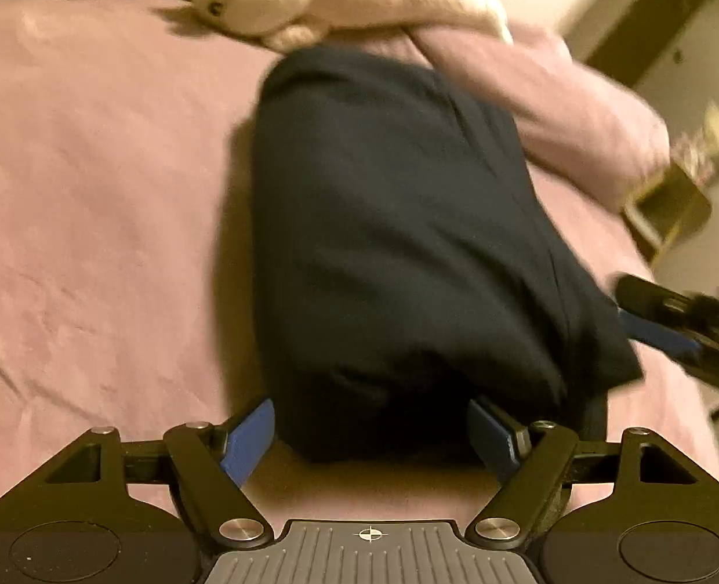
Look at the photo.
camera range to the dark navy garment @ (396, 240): 0.200 meters
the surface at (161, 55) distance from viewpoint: 0.435 meters
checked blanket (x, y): Not in frame
